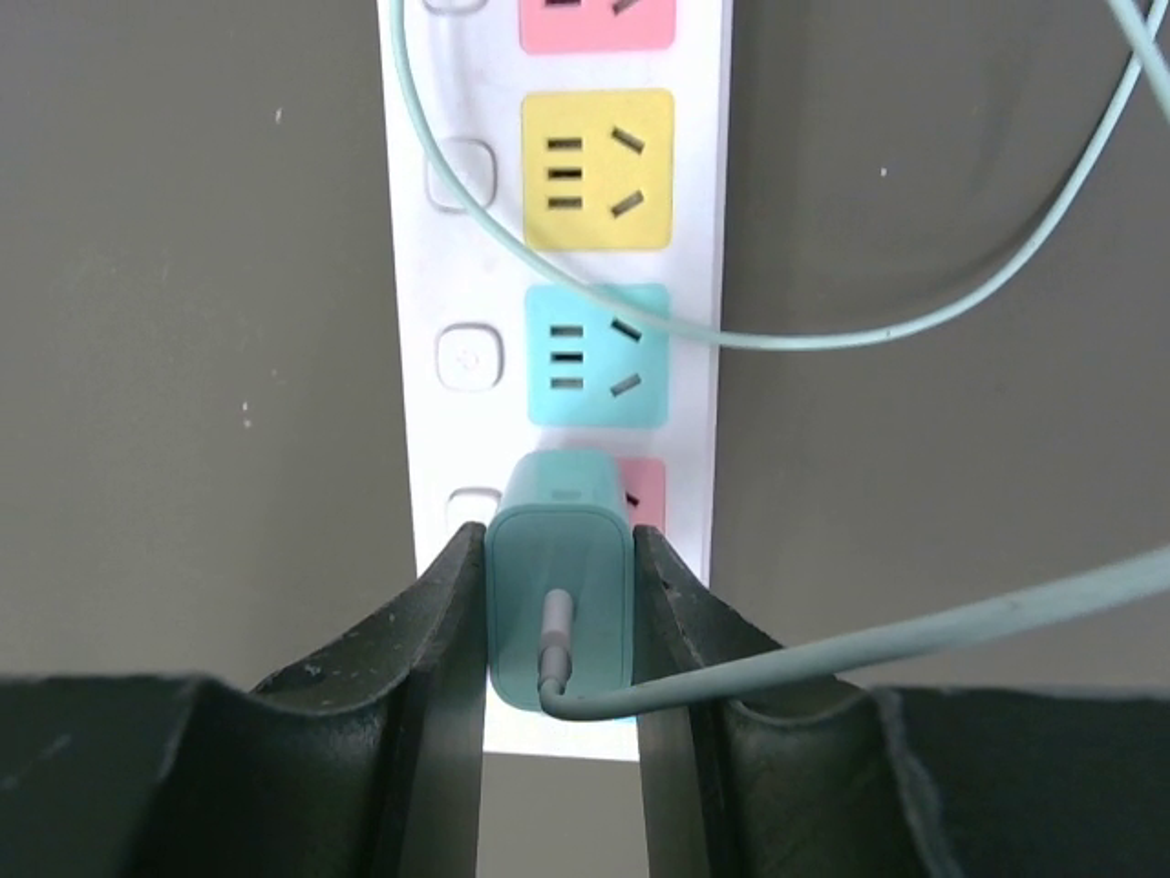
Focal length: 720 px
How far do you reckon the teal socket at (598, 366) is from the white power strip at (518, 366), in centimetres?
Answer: 2.0 centimetres
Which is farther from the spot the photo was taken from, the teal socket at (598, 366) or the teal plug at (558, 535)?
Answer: the teal socket
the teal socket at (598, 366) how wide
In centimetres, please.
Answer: 3.3 centimetres
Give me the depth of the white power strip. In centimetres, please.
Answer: 17.3 centimetres
